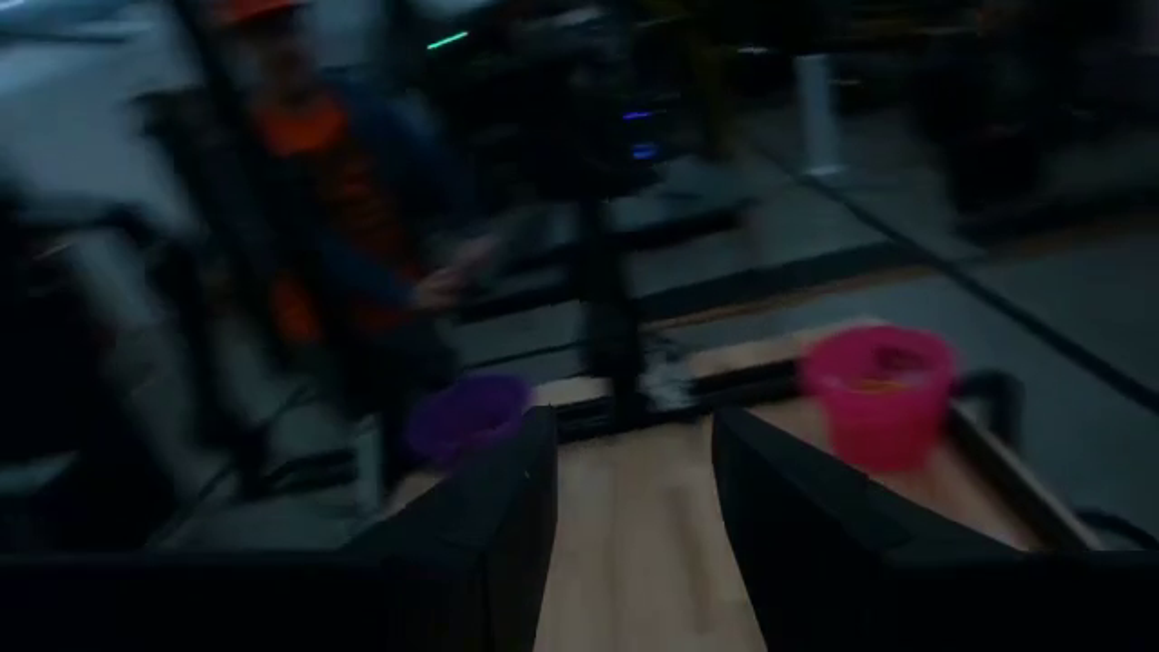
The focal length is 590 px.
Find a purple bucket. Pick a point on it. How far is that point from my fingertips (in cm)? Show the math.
Where the fingertips would meet: pixel (641, 430), depth: about 10.9 cm
Purple bucket: pixel (468, 417), depth: about 80.1 cm
Ahead = object depth - fingertip depth = 80.1 - 10.9 = 69.2 cm
Right of the fingertips: about -16.8 cm
Down from the fingertips: about 10.1 cm
Distance = sqrt(ahead^2 + right^2 + down^2) = sqrt(69.2^2 + (-16.8)^2 + 10.1^2) = 71.9 cm
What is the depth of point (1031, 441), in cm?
174.2
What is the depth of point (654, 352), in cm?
95.1
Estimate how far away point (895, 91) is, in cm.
470.7
